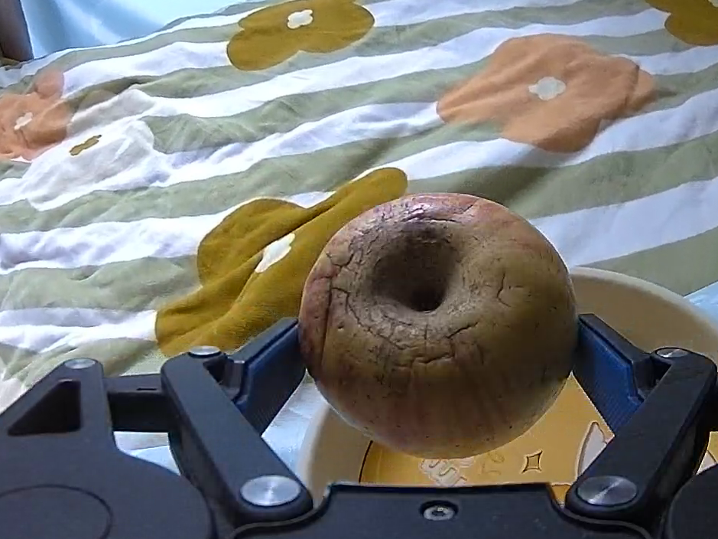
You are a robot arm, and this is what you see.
1. Test: the cracked brown apple seen at column 437, row 310 width greater than 4 inches?
(A) No
(B) Yes
A
2. Do you think the cracked brown apple seen at column 437, row 310 or the bowl seen at column 556, row 449 is closer to the camera?
(A) the cracked brown apple
(B) the bowl
A
3. How far apart are the bowl seen at column 556, row 449 and the cracked brown apple seen at column 437, row 310 in real space, point to point?
(A) 12 inches
(B) 6 inches
B
